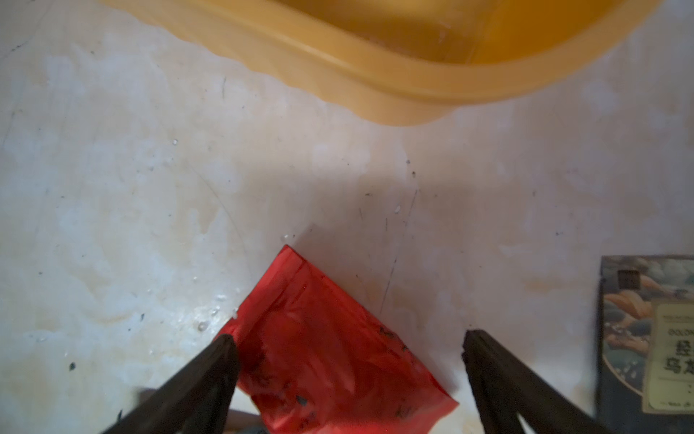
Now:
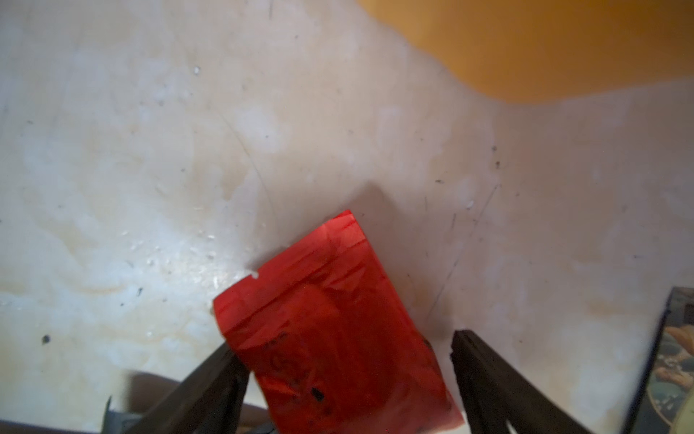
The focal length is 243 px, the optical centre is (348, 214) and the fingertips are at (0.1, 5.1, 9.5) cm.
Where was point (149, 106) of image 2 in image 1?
[143, 173]
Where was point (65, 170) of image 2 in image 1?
[86, 227]
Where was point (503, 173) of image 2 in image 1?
[419, 180]
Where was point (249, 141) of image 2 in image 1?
[216, 186]
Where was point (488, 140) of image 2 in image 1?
[401, 157]
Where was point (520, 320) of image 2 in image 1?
[465, 305]
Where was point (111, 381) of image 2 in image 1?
[123, 398]
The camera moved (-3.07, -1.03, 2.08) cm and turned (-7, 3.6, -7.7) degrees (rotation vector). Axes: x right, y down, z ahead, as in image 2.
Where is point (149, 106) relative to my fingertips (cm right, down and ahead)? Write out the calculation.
Same point in image 1: (143, 173)
Lens distortion: small
With the camera's turn undone = (143, 173) rotated by (7, -3.6, 7.7) degrees = (117, 107)
Disparity in x = 117 - 149 = -32 px
Pixels from centre = 117 - 348 = -231 px
Depth = (focal length * move right - pixels from centre * move ahead) / disparity = (243 * (-3.07) - (-231) * 2.08) / (-32) = (-746.01 - (-480.48)) / (-32) = -265.53 / (-32) = 8.3 cm
Right of the camera: about -6.8 cm
Down from the camera: about -3.4 cm
Offset = (right, down, depth) - fingertips = (-6.8, -3.4, 8.3) - (0.1, 5.1, 9.5) = (-6.9, -8.5, -1.2) cm
Between the fingers? no
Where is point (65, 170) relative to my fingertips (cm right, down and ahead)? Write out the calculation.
Same point in image 1: (86, 227)
Lens distortion: small
With the camera's turn undone = (86, 227) rotated by (7, -3.6, 7.7) degrees = (50, 158)
Disparity in x = 50 - 65 = -15 px
Pixels from centre = 50 - 348 = -298 px
Depth = (focal length * move right - pixels from centre * move ahead) / disparity = (243 * (-3.07) - (-298) * 2.08) / (-15) = (-746.01 - (-619.84)) / (-15) = -126.17 / (-15) = 8.4 cm
Right of the camera = (x - centre x) * depth / focal length = (65 - 348) * 8.4 / 243 = -9.8 cm
Down from the camera = (y - centre y) * depth / focal length = (170 - 214) * 8.4 / 243 = -1.5 cm
Offset = (right, down, depth) - fingertips = (-9.8, -1.5, 8.4) - (0.1, 5.1, 9.5) = (-9.9, -6.6, -1.1) cm
Between the fingers? no
